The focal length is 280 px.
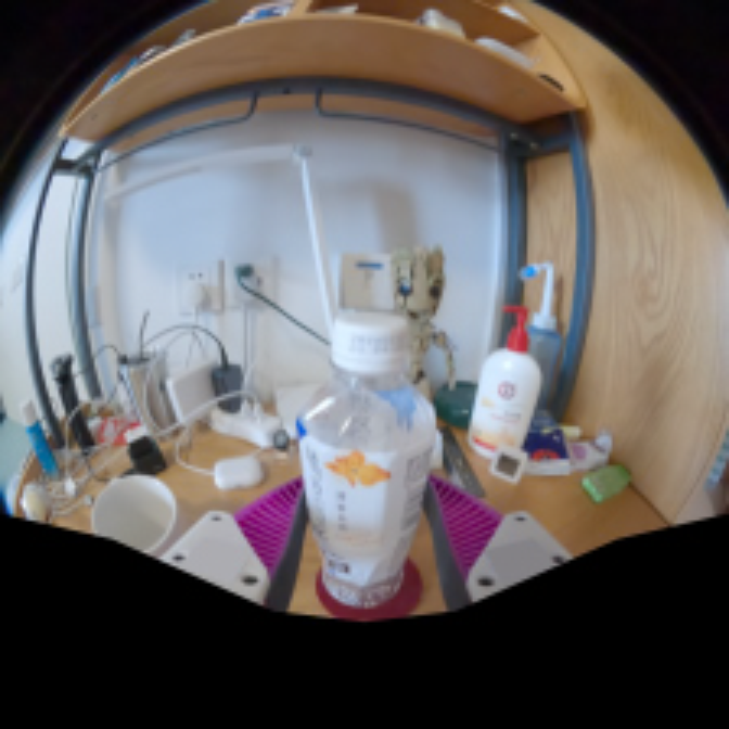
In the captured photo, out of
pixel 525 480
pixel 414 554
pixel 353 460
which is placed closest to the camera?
pixel 353 460

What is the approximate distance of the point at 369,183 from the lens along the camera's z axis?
40.3 centimetres

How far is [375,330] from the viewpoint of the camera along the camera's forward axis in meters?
0.10

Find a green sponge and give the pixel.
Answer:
[606, 483]

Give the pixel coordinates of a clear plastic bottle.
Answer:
(369,457)

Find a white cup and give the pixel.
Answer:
[135, 512]

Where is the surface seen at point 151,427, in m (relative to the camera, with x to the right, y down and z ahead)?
(-0.306, 0.093, 0.310)

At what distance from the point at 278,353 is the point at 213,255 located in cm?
20.1

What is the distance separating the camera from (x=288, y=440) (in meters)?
0.34

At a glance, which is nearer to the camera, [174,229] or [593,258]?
[593,258]

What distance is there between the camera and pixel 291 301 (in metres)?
0.44

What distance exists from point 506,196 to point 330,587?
634mm

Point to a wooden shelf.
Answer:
[294, 73]

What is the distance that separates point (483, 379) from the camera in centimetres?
32.7

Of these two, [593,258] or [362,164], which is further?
[362,164]

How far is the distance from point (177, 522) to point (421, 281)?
0.33m

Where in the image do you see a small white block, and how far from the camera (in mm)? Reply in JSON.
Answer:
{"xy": [239, 473], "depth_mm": 280}

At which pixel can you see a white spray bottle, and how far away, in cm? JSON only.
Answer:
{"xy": [506, 388], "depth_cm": 29.9}

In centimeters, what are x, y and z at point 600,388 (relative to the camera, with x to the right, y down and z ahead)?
(35.1, 3.9, 31.4)

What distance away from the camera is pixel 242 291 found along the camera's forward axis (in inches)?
16.44

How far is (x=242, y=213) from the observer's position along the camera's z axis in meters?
0.38

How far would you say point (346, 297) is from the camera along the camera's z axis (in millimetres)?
413

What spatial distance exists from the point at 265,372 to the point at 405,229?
1.128 ft
